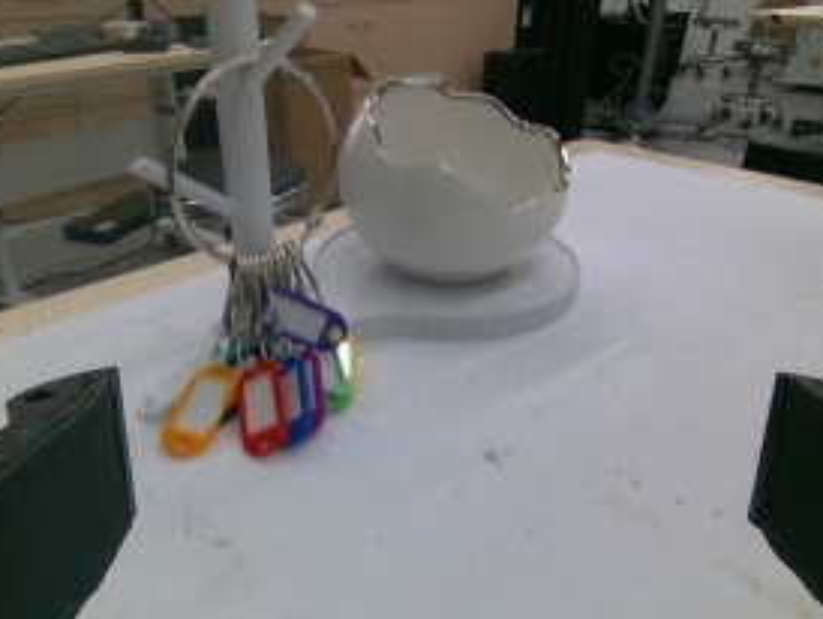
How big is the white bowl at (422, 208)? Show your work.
True size ≈ 12.6 cm
Edges: (348, 129), (545, 239)
Size in pixels = √((545 - 348)² + (239 - 129)²) = 226 px
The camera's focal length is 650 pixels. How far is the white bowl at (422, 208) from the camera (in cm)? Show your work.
Distance = focal length × true size / size in pixels = 650 × 12.6 / 226 = 36.2 cm
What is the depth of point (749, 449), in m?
0.286
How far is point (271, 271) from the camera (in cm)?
30.7
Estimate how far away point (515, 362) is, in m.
0.347
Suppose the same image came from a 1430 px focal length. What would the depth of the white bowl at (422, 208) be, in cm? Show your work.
Distance = focal length × true size / size in pixels = 1430 × 12.6 / 226 = 79.7 cm
